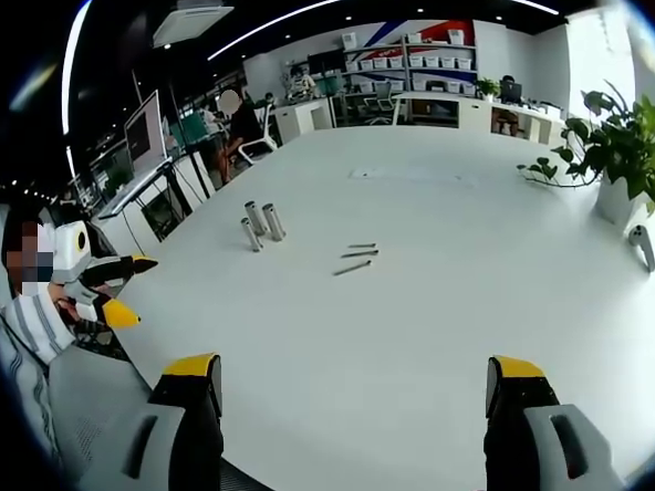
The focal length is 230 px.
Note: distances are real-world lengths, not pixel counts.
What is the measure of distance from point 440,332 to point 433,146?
2.075 ft

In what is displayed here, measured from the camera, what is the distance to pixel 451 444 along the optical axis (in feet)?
0.404

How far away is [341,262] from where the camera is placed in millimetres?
327

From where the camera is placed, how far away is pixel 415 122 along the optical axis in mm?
4040

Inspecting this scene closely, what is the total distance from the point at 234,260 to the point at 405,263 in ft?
0.919

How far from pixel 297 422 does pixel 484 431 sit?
0.174m

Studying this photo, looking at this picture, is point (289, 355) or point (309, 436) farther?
point (289, 355)

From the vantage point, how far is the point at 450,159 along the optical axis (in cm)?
54.5

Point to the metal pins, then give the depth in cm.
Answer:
(259, 223), 41.8 cm

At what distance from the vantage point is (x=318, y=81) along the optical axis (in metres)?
3.478

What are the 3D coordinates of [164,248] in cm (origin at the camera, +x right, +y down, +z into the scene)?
(-42.2, 0.2, 49.9)

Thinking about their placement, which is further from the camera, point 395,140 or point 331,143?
point 331,143

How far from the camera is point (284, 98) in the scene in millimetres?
4564

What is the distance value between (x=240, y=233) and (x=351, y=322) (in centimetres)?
30.5

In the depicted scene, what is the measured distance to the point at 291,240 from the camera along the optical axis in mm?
394

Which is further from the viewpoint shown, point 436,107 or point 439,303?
point 436,107

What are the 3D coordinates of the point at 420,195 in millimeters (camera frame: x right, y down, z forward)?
(181, -100, 427)

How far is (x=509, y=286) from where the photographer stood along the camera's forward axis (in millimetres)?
227
